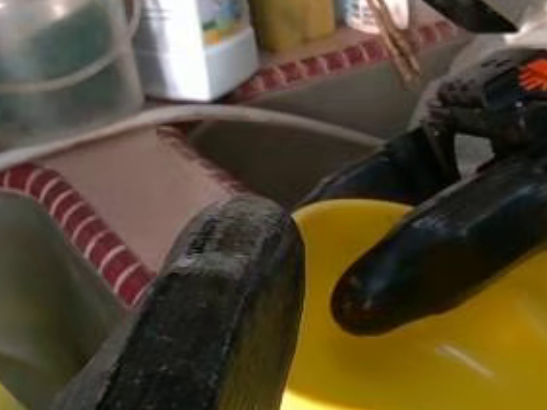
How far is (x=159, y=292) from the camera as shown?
0.08 m

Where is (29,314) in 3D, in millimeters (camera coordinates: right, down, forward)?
(-150, 68, 525)

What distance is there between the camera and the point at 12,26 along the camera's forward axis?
1.513 ft

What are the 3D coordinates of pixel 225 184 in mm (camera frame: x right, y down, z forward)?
(-25, -12, 441)

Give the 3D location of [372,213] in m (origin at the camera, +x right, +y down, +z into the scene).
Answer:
(0.028, 0.002, 0.220)

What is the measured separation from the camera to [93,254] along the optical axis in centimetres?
40.3

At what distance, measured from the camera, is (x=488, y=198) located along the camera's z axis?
8.40 inches

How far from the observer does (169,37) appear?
0.53m

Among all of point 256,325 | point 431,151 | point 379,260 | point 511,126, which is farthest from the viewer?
point 431,151

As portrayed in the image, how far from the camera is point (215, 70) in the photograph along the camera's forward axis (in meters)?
0.55

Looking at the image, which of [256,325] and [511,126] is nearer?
[256,325]

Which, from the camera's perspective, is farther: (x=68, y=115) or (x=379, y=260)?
(x=68, y=115)

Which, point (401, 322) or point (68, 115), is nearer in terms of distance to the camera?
point (401, 322)

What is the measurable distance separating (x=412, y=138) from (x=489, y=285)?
0.07 m

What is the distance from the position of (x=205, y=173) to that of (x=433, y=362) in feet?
0.82

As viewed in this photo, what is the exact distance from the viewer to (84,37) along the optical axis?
0.48m

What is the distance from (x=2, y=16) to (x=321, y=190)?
27.0 centimetres

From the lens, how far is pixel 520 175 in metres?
0.22

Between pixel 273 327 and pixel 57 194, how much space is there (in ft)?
1.30

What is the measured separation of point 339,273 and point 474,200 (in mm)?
43

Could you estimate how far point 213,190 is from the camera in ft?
1.44

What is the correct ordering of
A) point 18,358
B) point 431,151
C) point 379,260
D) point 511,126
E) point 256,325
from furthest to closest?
point 18,358, point 431,151, point 511,126, point 379,260, point 256,325

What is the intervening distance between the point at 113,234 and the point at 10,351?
0.18m
